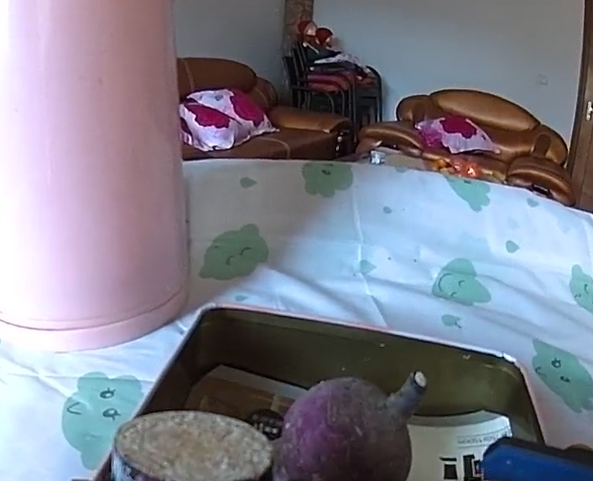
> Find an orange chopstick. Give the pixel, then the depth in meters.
I don't see an orange chopstick.
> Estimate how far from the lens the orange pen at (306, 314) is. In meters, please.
This image doesn't seem to have an orange pen in it.
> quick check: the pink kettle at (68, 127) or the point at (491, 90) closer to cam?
the pink kettle at (68, 127)
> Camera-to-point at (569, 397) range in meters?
0.267m
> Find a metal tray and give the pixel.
(357, 347)
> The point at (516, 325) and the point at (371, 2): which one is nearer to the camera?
the point at (516, 325)
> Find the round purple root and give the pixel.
(345, 450)
